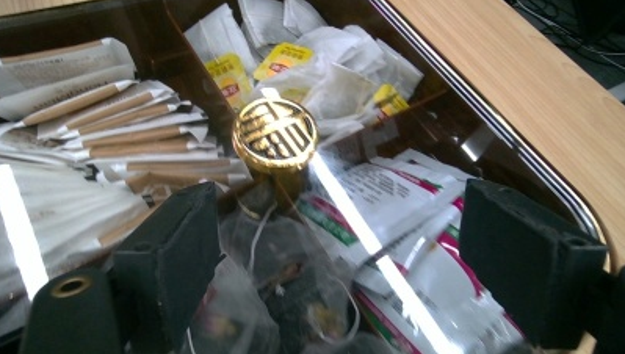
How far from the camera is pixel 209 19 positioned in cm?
20.5

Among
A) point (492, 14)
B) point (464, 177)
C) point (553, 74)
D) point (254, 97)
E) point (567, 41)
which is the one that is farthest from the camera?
point (567, 41)

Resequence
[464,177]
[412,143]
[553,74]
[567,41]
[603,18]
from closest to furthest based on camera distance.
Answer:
1. [464,177]
2. [412,143]
3. [553,74]
4. [603,18]
5. [567,41]

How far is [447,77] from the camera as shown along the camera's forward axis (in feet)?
0.661

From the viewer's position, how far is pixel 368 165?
211 mm

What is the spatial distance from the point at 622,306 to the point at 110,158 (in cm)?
17.0

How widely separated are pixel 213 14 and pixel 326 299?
0.176m

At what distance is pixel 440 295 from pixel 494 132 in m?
0.099

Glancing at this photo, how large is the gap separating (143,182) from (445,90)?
0.561 feet

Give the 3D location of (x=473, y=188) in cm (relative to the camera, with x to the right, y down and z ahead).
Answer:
(4.2, 0.3, 8.9)

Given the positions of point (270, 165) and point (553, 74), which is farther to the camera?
point (553, 74)

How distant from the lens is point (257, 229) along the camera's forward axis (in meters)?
0.138

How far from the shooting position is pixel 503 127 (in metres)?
0.187

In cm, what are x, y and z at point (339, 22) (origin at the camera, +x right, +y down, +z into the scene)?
(1.9, -11.1, 24.5)

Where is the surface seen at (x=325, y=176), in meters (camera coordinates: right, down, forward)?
(0.007, 0.000, 0.191)

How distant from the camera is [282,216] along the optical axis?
146mm

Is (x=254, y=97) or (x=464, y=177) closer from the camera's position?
(x=254, y=97)

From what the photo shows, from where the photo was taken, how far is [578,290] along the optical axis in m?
0.065

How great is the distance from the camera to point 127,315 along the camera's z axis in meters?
0.061

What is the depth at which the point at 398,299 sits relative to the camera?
0.501ft

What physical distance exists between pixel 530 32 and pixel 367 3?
0.738ft

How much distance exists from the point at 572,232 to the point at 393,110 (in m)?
0.161
